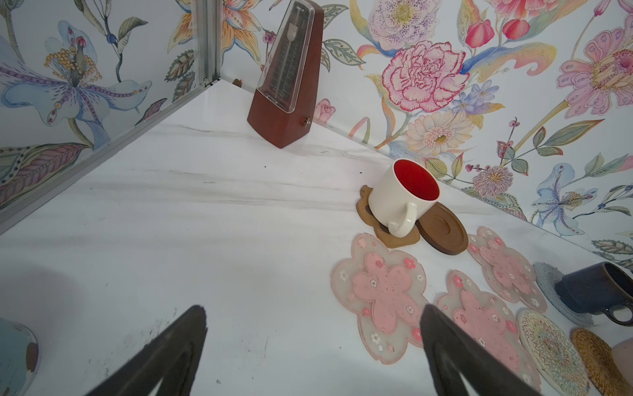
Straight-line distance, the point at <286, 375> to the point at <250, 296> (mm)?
It's about 80 millimeters.

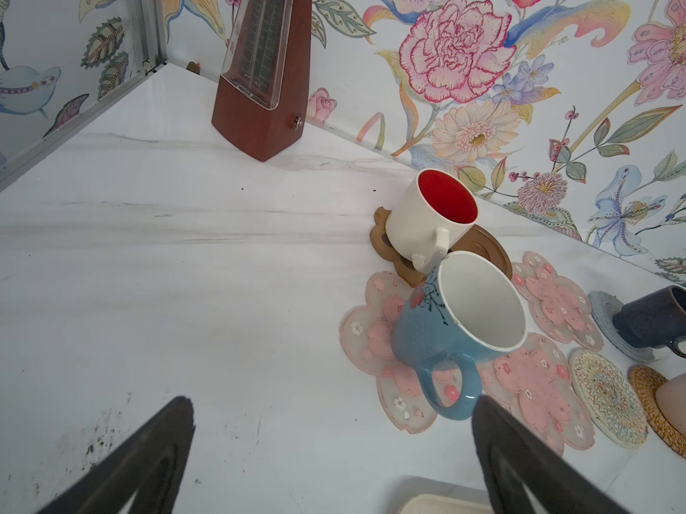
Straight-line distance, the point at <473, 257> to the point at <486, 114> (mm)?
It's about 342 millimeters.

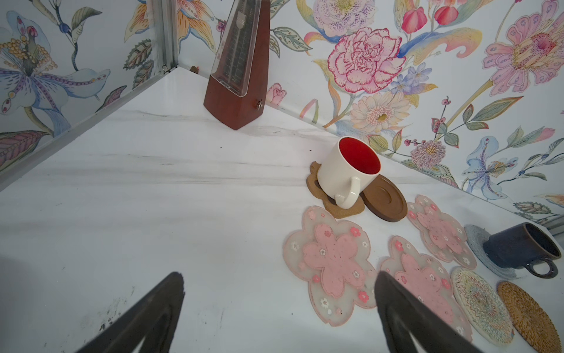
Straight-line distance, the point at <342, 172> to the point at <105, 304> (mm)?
It's about 318 millimeters.

